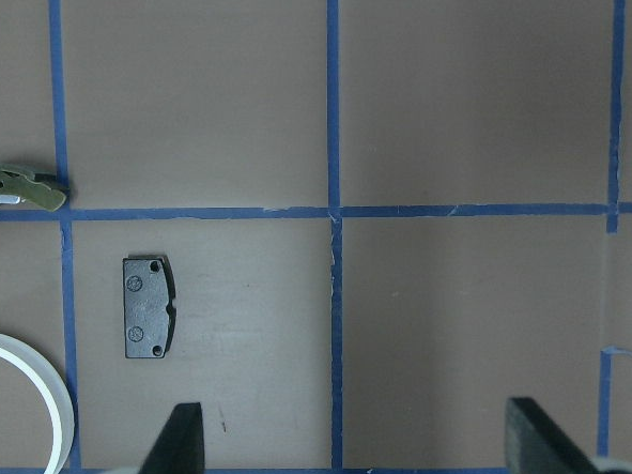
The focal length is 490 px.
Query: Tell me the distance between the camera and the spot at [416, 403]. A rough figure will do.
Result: Approximately 18 inches
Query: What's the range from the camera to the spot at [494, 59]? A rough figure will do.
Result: Approximately 17 inches
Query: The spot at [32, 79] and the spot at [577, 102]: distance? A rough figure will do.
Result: Approximately 19 inches
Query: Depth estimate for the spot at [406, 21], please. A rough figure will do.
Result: Approximately 17 inches
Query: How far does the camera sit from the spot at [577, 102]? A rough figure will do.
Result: Approximately 17 inches
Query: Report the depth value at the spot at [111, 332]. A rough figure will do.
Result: Approximately 18 inches
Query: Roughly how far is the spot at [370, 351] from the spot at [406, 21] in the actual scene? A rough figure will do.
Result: Approximately 11 inches
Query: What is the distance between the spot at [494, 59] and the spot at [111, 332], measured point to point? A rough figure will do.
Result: Approximately 16 inches
